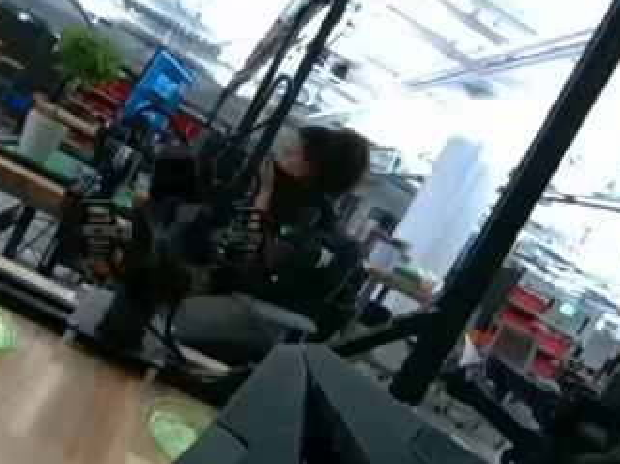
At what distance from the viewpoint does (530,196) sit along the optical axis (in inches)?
33.54

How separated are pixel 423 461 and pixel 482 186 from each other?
4899mm

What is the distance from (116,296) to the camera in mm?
750

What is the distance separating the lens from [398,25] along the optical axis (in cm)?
498.9

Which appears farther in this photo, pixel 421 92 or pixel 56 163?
pixel 421 92

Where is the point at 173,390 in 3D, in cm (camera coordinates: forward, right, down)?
(76.0, -17.2, 19.9)

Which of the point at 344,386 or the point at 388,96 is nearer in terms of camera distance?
the point at 344,386

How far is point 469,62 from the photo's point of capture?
4987mm

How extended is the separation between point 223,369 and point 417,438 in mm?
797

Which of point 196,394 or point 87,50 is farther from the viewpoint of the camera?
point 87,50

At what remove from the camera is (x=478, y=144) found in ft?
15.92

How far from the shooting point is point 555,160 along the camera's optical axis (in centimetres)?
85.0

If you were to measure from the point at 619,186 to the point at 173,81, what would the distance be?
135.21 inches

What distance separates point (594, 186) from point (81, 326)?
4778 mm

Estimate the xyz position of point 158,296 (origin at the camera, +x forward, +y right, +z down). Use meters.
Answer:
(0.745, -0.186, 0.079)

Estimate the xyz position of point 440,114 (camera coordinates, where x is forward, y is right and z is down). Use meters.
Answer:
(5.042, 1.008, -0.918)

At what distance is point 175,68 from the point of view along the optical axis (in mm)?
3129

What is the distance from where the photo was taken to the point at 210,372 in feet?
2.62

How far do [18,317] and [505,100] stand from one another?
468.1 centimetres

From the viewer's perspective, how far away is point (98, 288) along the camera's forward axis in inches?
31.98

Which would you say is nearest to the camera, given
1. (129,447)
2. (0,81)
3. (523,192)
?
(129,447)

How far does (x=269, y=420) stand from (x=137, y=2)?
5274 mm

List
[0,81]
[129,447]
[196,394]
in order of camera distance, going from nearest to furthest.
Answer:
[129,447], [196,394], [0,81]
